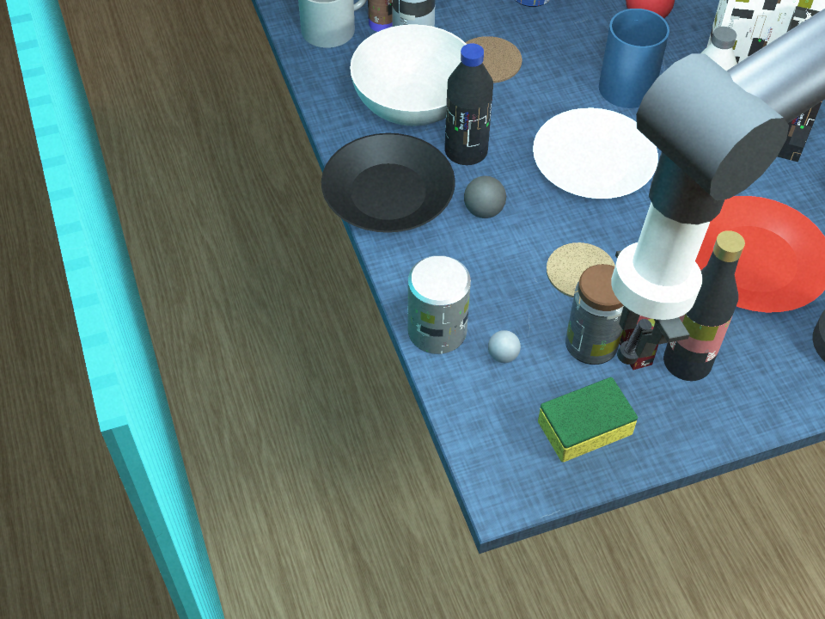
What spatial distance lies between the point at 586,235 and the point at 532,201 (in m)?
0.091

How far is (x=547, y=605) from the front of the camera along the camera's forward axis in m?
2.021

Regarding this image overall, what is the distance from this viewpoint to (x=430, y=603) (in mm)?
2021

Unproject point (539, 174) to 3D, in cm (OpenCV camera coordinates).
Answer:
(17.6, -18.8, 160.5)

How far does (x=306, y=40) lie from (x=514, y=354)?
0.659 meters

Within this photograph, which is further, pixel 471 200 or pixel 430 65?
pixel 430 65

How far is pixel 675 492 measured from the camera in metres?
2.152

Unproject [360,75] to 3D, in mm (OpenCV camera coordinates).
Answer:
(-75, -338, 1665)

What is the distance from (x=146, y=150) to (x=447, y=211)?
4.268 feet

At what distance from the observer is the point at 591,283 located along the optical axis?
4.373 feet

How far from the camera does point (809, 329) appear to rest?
145.1 cm

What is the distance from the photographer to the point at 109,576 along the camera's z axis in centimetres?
204.8

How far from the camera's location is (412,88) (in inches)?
66.84

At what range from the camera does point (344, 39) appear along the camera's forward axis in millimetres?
1756

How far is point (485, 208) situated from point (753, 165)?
28.12 inches

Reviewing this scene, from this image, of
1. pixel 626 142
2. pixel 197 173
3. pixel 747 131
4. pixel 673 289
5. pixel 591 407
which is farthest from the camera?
pixel 197 173

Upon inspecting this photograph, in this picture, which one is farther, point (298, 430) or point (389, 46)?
point (298, 430)
